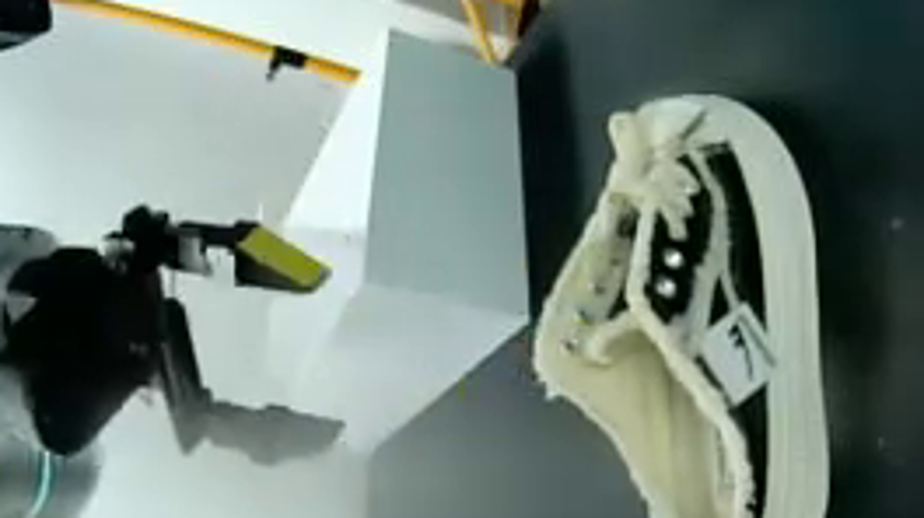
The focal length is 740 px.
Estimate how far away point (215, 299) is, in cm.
178.2
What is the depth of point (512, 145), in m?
0.67
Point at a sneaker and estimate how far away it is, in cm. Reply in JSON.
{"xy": [680, 309], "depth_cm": 31.3}
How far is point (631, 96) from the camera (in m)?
0.52
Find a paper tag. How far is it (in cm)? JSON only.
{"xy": [736, 351], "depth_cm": 31.0}
